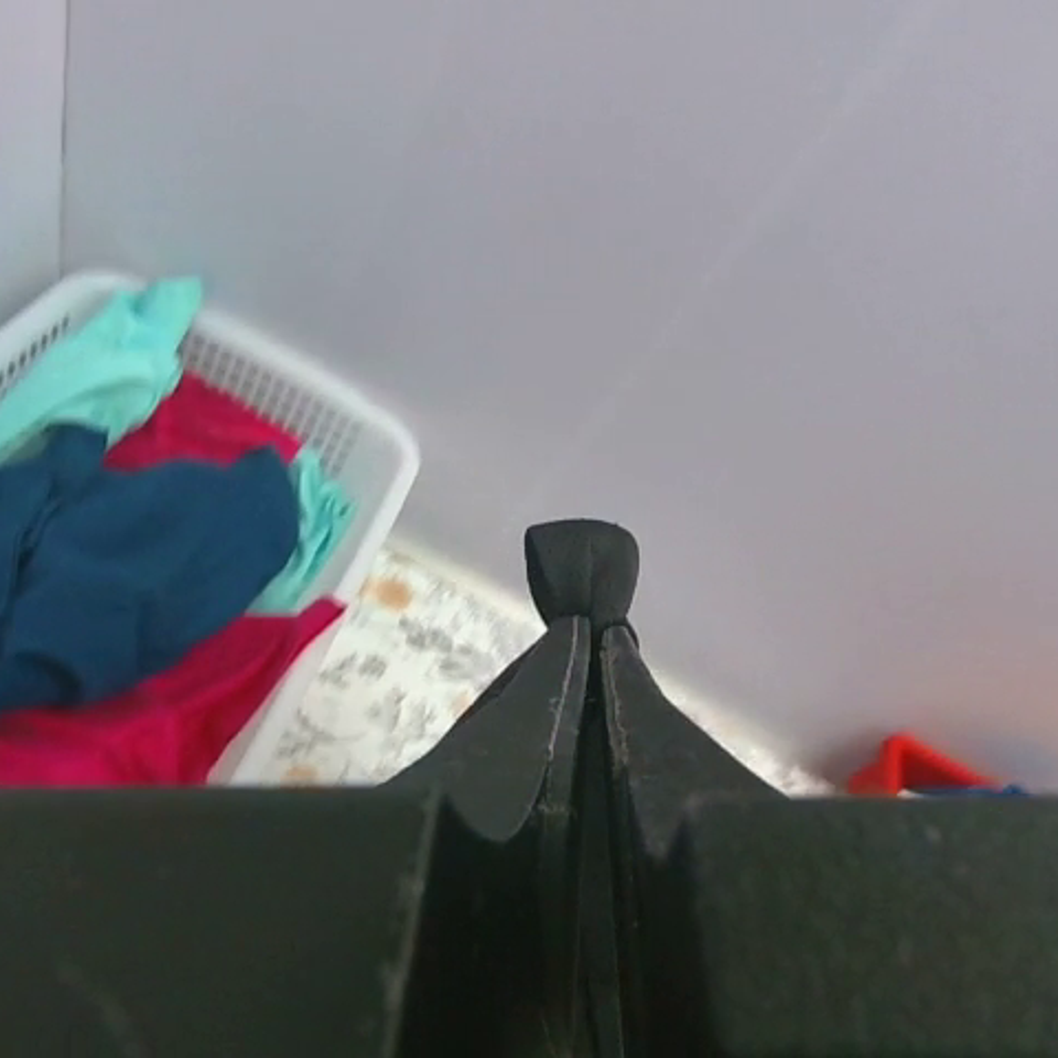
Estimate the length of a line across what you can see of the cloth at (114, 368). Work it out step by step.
Physical size ~ 16.6 cm
Edges: (0, 461), (199, 301)
Apparent size = sqrt((199 - 0)**2 + (461 - 301)**2) = 255 px
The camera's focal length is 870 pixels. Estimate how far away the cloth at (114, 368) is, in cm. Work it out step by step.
Depth = focal length * physical size / apparent size = 870 * 16.6 / 255 = 56.6 cm
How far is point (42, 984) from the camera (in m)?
0.029
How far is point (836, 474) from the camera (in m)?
0.590
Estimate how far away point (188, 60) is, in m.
0.485
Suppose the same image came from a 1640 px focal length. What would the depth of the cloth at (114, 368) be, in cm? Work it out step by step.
Depth = focal length * physical size / apparent size = 1640 * 16.6 / 255 = 106.8 cm
